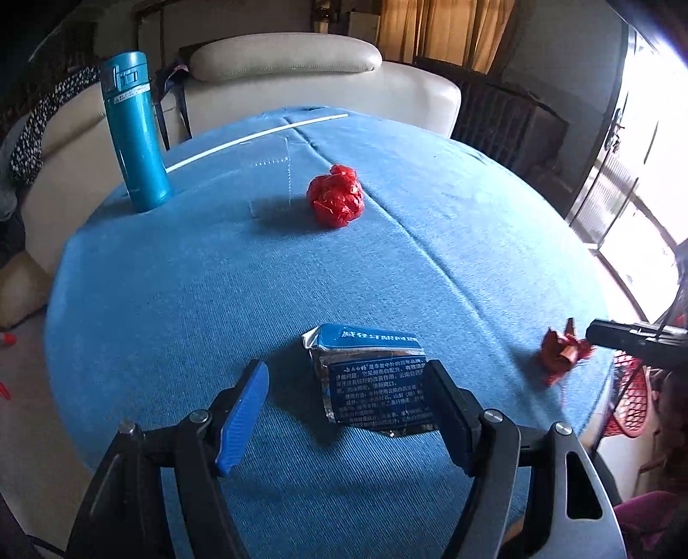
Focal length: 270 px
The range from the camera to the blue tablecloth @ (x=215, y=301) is 19.7 cm.
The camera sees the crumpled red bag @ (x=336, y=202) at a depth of 24.2 cm.
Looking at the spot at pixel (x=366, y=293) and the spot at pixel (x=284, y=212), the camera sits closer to the spot at pixel (x=366, y=293).
